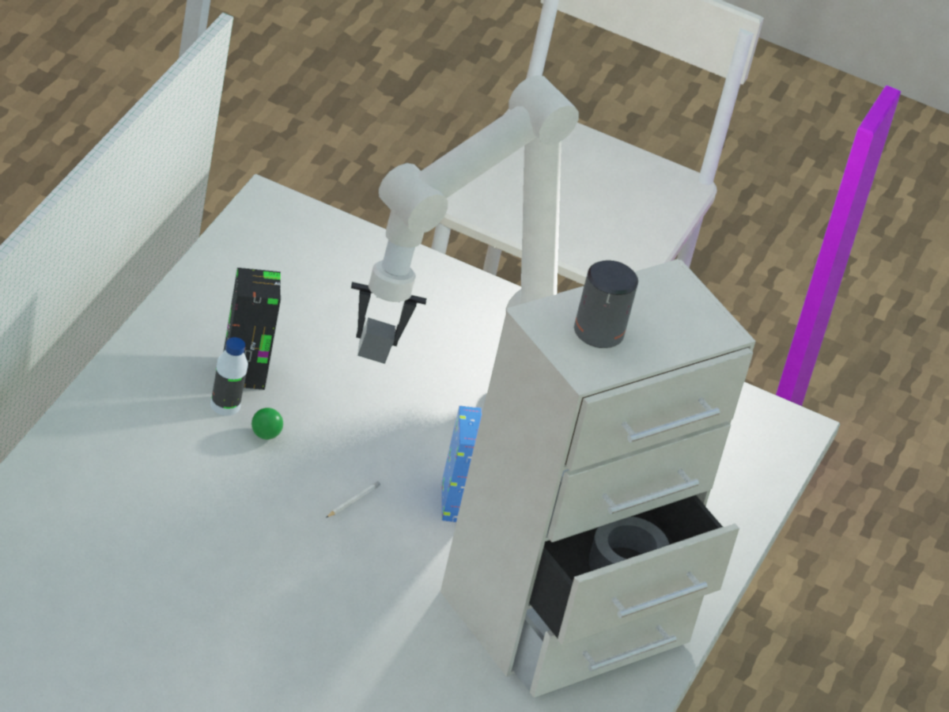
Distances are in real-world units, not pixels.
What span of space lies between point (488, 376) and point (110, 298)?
66.5cm

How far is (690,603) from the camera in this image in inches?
210.24

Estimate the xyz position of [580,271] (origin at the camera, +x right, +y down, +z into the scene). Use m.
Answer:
(0.196, -0.155, 6.459)

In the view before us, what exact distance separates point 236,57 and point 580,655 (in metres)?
2.60

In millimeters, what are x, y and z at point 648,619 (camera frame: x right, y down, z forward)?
(263, 398, 5302)

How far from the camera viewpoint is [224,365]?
5.57 m

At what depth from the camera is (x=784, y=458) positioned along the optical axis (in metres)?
5.78

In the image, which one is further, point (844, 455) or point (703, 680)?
point (844, 455)

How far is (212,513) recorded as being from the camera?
5458 mm

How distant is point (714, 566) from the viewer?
5.25 m

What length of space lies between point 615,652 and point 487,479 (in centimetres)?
34.8

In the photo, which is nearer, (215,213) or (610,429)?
(610,429)

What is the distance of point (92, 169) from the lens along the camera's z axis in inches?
219.95

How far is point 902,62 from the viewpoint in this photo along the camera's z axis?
7.80 meters

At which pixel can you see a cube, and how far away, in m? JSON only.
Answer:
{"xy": [376, 340], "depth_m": 5.390}

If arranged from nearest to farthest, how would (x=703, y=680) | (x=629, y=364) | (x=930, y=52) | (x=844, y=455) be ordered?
(x=629, y=364), (x=703, y=680), (x=844, y=455), (x=930, y=52)

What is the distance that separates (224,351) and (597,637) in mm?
791

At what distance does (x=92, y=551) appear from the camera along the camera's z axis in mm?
5351

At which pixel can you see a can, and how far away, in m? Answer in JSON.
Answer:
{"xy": [606, 304], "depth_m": 4.950}
